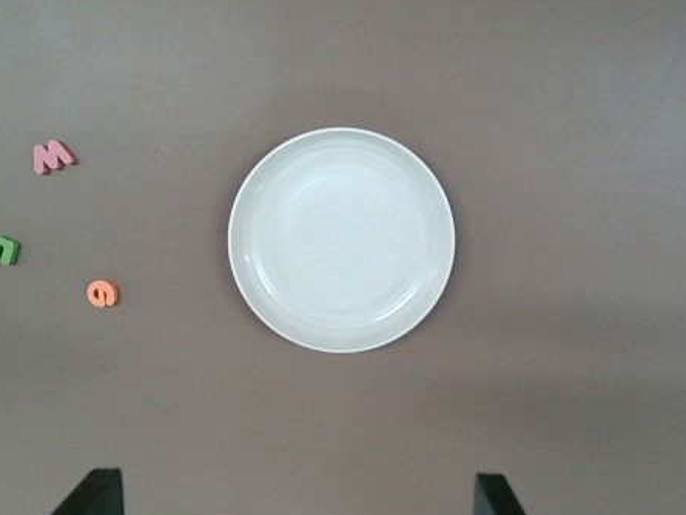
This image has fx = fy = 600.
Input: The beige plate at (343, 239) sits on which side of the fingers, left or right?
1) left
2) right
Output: 2
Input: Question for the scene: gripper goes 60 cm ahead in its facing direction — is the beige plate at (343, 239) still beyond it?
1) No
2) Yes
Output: 1
